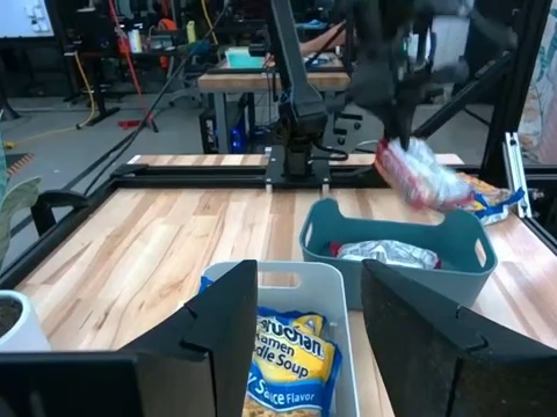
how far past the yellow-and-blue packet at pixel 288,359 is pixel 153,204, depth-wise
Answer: The gap is 39.9 centimetres.
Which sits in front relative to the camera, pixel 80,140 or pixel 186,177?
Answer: Pixel 186,177 sits closer.
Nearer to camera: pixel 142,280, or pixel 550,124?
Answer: Pixel 142,280 is nearer the lens.
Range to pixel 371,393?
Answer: About 34.3 centimetres.
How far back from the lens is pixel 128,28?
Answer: Estimated at 418.9 centimetres.
